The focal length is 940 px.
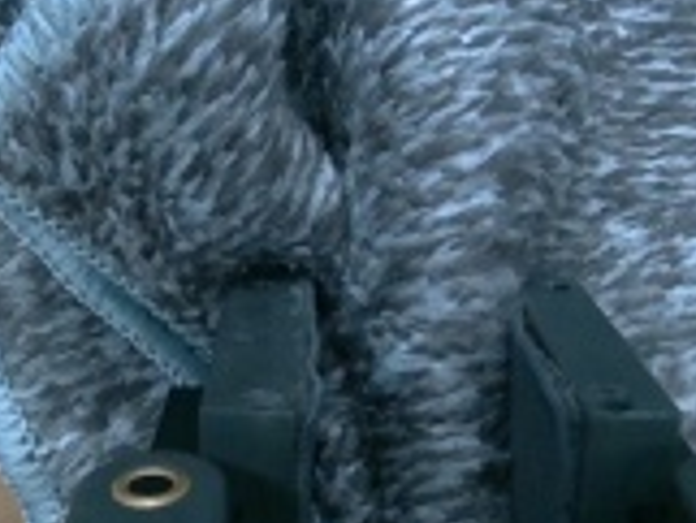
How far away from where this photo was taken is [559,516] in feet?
0.27

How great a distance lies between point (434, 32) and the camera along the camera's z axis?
0.11 m

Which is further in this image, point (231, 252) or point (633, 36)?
point (633, 36)

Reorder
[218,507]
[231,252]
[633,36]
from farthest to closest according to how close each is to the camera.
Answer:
[633,36] > [231,252] > [218,507]

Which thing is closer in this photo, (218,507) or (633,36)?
(218,507)

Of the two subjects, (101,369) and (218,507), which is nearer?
(218,507)

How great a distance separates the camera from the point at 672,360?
0.13 metres

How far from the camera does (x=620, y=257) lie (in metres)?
0.13

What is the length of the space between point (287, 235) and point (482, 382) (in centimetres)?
2.8

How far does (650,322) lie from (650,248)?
0.035 ft

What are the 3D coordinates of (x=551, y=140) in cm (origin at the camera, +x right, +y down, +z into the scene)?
(2.4, -1.5, 11.5)

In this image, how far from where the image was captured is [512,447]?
0.10 m

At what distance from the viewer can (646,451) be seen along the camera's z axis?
0.08 meters

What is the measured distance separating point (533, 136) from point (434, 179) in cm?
1.4

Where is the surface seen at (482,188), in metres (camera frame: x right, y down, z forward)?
(0.015, -0.008, 0.107)

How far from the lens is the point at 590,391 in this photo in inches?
3.20

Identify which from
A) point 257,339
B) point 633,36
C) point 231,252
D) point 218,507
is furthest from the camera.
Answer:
point 633,36

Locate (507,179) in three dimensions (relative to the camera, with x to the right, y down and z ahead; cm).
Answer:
(1.8, -0.9, 10.9)

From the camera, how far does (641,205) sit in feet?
0.44

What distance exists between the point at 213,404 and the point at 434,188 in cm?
4.0

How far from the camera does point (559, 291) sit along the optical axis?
0.352 feet

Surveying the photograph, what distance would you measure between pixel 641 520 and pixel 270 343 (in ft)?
0.12
